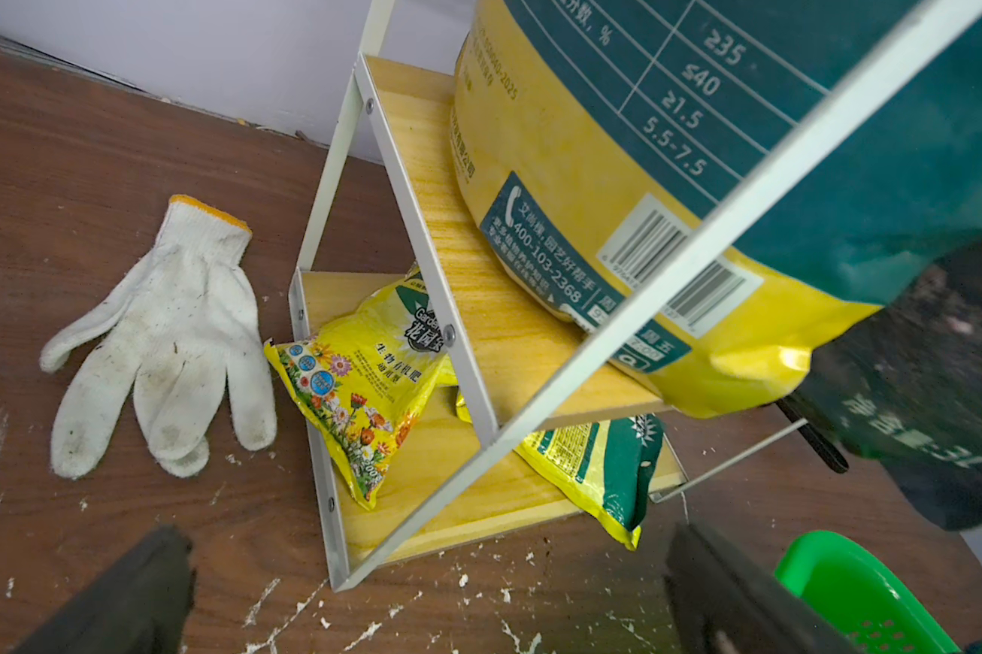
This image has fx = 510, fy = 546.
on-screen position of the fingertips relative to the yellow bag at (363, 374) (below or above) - Below.
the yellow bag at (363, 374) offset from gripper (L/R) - Left by 37 mm.
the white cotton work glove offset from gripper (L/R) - Left by 166 mm.
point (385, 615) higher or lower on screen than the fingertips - Lower.
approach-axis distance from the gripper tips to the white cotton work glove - 230 mm.
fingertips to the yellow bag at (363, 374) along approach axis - 194 mm.
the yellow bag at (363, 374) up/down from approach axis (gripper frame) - Down by 115 mm.
